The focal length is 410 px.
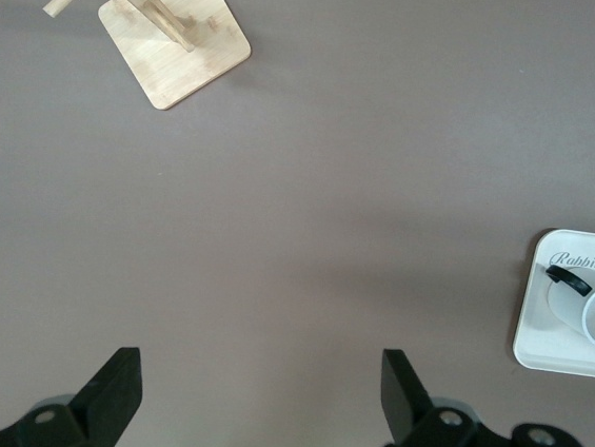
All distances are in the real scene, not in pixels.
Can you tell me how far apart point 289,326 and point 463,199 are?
325 mm

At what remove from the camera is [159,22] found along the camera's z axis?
0.429m

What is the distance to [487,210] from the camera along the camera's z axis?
60.8cm

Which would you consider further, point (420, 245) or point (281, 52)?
point (420, 245)

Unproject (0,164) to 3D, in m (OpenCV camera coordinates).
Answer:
(-0.445, -0.088, 0.593)

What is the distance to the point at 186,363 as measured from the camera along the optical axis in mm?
648

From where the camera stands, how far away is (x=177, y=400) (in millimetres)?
659

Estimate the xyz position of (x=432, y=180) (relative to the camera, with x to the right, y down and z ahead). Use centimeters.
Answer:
(19.7, -6.2, 60.0)

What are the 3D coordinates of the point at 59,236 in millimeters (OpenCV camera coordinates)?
(-365, 20, 612)

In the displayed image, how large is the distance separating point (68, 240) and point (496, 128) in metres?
0.657

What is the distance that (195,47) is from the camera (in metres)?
0.558

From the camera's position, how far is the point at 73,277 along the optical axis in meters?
0.624

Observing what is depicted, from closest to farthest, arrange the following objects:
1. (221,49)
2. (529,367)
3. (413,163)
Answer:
1. (221,49)
2. (413,163)
3. (529,367)

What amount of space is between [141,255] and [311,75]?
36.8 cm

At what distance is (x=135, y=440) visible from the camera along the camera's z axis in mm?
671

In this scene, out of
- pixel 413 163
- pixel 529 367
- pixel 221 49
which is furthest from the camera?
pixel 529 367

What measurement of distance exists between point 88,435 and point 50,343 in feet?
2.107

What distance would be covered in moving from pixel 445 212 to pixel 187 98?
1.350ft

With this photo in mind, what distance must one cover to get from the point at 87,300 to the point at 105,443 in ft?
1.910

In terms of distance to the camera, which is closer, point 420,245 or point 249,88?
point 249,88

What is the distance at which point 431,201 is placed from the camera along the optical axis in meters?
0.606

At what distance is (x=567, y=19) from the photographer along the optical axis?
0.562m
